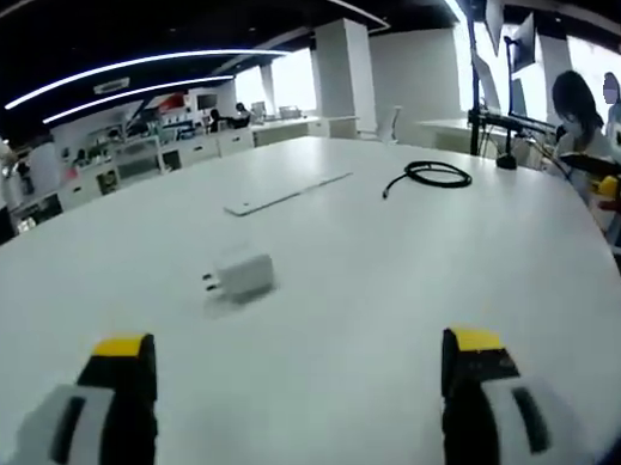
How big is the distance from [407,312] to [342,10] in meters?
4.792

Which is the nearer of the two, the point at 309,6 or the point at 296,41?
the point at 309,6

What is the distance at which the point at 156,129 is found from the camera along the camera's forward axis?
454.2cm

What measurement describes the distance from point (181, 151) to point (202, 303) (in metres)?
2.135

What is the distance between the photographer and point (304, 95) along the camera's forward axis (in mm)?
5403

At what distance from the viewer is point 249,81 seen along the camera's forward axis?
235.46 inches

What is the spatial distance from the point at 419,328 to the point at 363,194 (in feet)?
0.971

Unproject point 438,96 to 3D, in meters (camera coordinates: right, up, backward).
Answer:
(2.532, 2.582, -3.921)

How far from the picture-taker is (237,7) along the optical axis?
248.5 centimetres

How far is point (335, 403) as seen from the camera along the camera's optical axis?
12.5 cm

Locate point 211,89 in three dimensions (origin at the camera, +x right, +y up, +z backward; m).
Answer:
(-2.725, 3.992, -5.830)

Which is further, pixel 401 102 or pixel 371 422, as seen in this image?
pixel 401 102

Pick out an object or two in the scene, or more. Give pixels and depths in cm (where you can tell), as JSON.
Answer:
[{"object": "black cable", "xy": [428, 176]}, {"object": "white charger adapter", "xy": [238, 276], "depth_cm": 20.5}, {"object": "white table", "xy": [408, 293], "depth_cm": 20.5}, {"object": "thin flat white strip", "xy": [286, 193], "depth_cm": 46.0}]

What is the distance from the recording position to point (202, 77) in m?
5.425

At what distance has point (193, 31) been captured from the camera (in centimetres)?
289.3

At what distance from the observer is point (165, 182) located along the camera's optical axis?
66.9cm

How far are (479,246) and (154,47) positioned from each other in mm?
5132

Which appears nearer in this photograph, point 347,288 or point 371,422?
point 371,422
